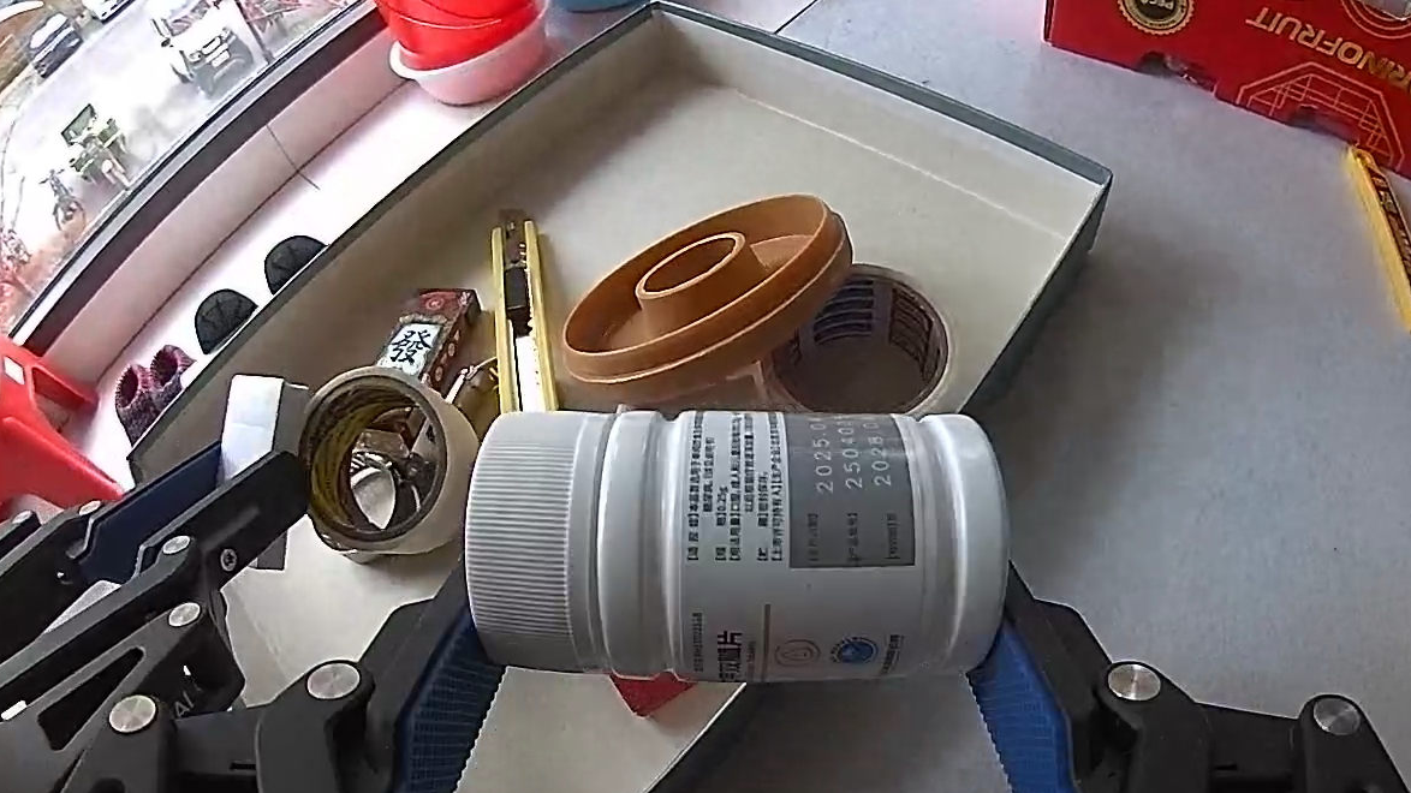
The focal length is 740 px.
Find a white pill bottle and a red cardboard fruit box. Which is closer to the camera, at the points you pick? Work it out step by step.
White pill bottle: at (738, 554), depth ≈ 8.8 cm
Red cardboard fruit box: at (1315, 1), depth ≈ 20.6 cm
Comparison: 8.8 < 20.6
Answer: white pill bottle
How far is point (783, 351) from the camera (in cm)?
19.0
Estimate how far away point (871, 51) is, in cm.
31.0
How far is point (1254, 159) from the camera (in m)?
0.25
